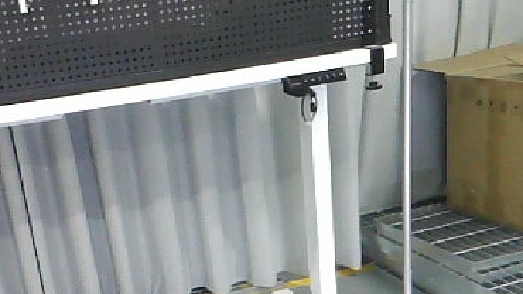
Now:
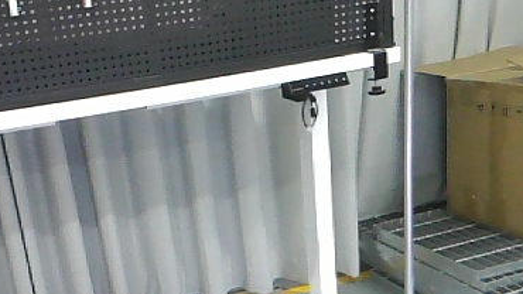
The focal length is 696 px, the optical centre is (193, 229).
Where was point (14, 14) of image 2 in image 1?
[24, 11]
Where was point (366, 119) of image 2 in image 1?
[366, 114]
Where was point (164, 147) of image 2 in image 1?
[169, 141]
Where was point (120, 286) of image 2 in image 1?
[126, 277]
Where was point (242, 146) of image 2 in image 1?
[245, 140]
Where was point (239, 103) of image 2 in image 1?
[243, 98]
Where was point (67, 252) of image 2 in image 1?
[73, 243]
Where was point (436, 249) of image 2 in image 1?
[434, 242]
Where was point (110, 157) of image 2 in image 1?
[116, 151]
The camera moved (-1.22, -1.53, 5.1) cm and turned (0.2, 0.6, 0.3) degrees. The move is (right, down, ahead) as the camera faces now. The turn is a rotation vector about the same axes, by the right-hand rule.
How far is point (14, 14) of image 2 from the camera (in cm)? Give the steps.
Match in image 1: (24, 11)
Lens distortion: small
Without the rotation = (24, 11) rotated by (-0.2, -0.6, -0.3) degrees = (15, 14)
Parallax in x = 15 − 14 = 1 px, too small to triangulate
Estimated depth ≈ 118.5 cm
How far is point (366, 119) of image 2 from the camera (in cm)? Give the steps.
Match in image 1: (366, 114)
Lens distortion: small
Without the rotation = (366, 114) rotated by (-0.2, -0.6, -0.3) degrees = (358, 116)
Parallax in x = 358 − 366 = -8 px, too small to triangulate
Estimated depth ≈ 237.0 cm
